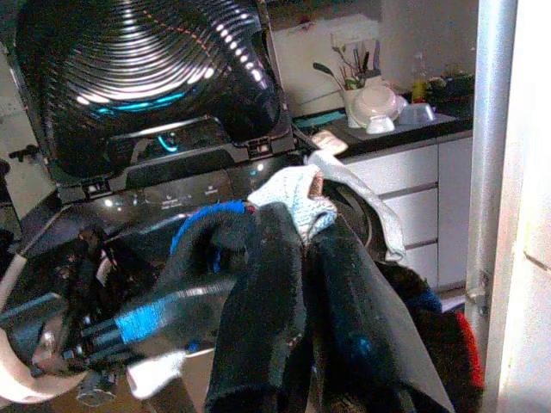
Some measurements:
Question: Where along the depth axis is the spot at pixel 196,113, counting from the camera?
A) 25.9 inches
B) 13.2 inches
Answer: A

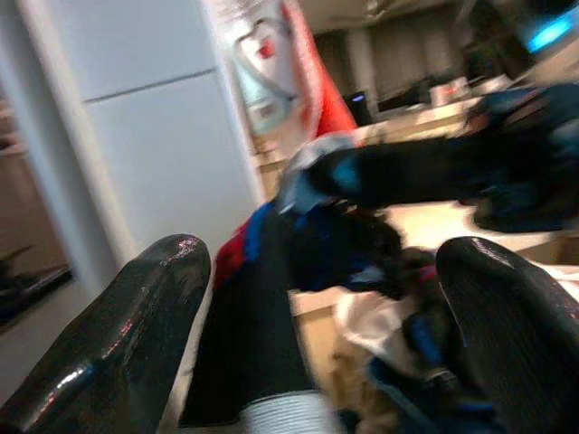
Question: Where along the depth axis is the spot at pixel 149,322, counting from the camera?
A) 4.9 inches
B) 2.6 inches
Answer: B

